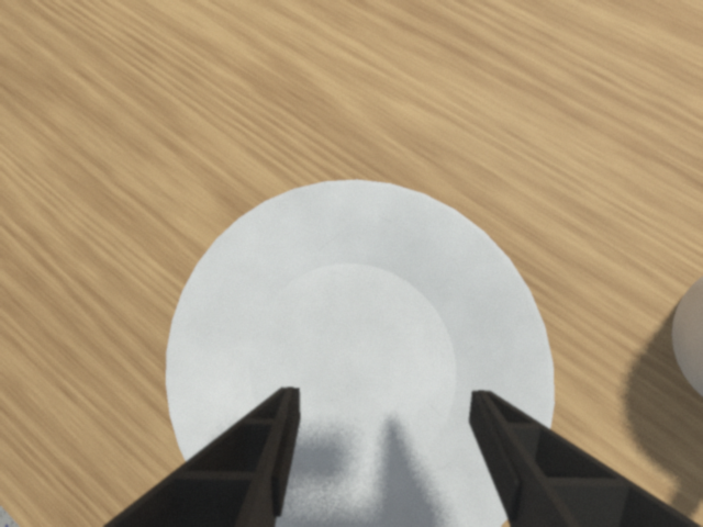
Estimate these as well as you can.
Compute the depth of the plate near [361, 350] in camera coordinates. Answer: 24.3 centimetres.
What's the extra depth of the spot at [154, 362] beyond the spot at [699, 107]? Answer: 5.6 centimetres.
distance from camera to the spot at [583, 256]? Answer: 22.5 centimetres.
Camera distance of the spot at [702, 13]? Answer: 22.0 centimetres.
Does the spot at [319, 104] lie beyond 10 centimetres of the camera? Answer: Yep.
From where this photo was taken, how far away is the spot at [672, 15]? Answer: 22.3 centimetres.
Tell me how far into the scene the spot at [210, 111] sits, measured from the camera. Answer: 27.7 centimetres.
